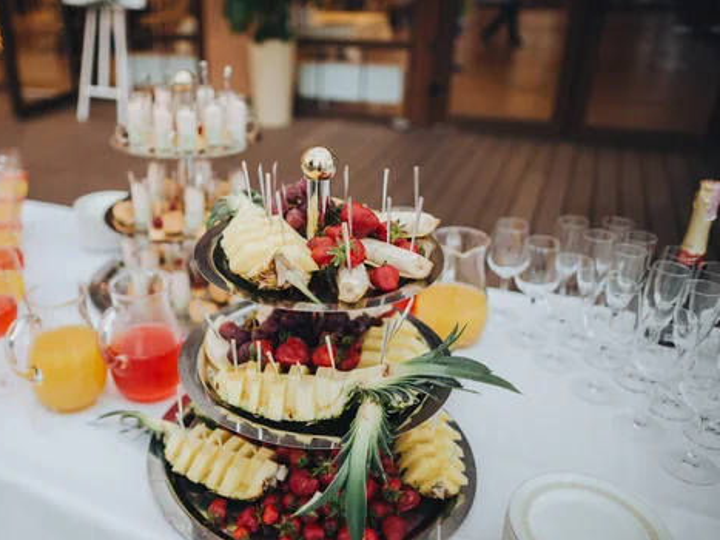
What distance is the glass pitcher located at (x=141, y=335) from the camera at?
[1] 17 centimeters
[2] 69 centimeters
[3] 34 centimeters
[4] 138 centimeters
[4]
Can you tell me which is farther away, the wine glass located at (x=656, y=367) or the dessert stand located at (x=296, y=435)?
[1] the dessert stand
[2] the wine glass
[2]
Identify the one closer to the camera: the spot at (x=139, y=235) or the sliced pineapple located at (x=432, y=459).
[1] the sliced pineapple located at (x=432, y=459)
[2] the spot at (x=139, y=235)
[1]
From the white plate located at (x=592, y=536), how far is the glass pitcher located at (x=141, y=335)?
[1] 25 centimeters
[2] 70 centimeters
[3] 15 centimeters
[4] 42 centimeters
[2]
From the camera's point of view, is the spot at (x=222, y=354) or the white plate located at (x=592, y=536) farther away?
[1] the white plate located at (x=592, y=536)
[2] the spot at (x=222, y=354)
[2]
What's the as-the-crow-flies distance from the dessert stand located at (x=296, y=435) to the wine glass located at (x=656, y=367)?
[1] 95 centimeters
[2] 56 centimeters
[3] 34 centimeters
[2]
Work out whether the spot at (x=307, y=369) or the spot at (x=509, y=313) is the more distant one.
[1] the spot at (x=307, y=369)
[2] the spot at (x=509, y=313)
[2]
Please give distance of the spot at (x=307, y=369) from the sliced pineapple located at (x=432, y=459).
[1] 11 centimeters
[2] 39 centimeters
[3] 6 centimeters
[4] 21 centimeters
[4]
